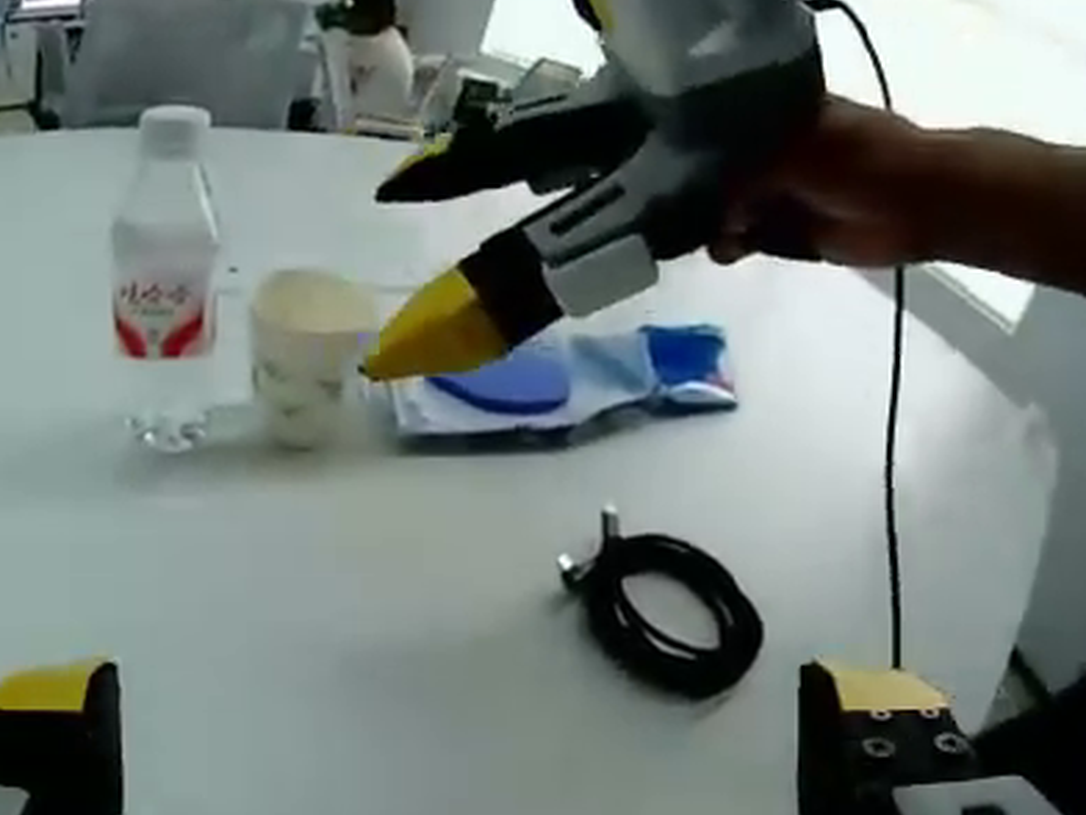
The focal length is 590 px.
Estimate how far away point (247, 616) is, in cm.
23.6
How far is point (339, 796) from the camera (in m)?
0.18
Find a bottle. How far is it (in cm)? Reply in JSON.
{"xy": [164, 228], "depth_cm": 23.4}
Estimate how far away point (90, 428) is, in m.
0.29
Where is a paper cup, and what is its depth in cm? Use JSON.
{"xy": [311, 320], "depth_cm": 30.2}
